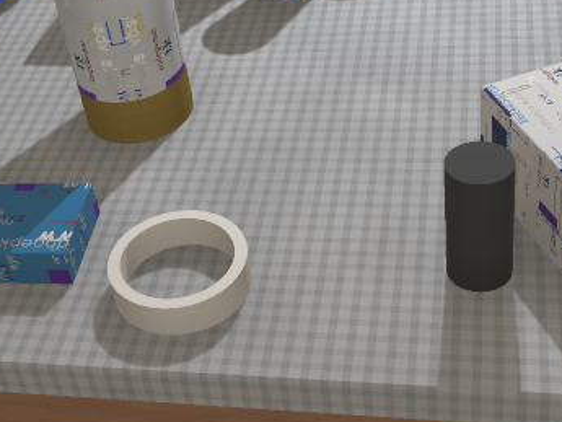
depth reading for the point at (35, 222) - 29.3 inches
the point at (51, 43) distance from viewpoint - 38.7 inches
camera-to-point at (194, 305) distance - 26.7 inches
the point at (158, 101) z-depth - 32.9 inches
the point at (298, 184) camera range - 31.1 inches
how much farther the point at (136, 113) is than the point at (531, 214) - 4.7 inches
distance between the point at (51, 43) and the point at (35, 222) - 11.5 inches
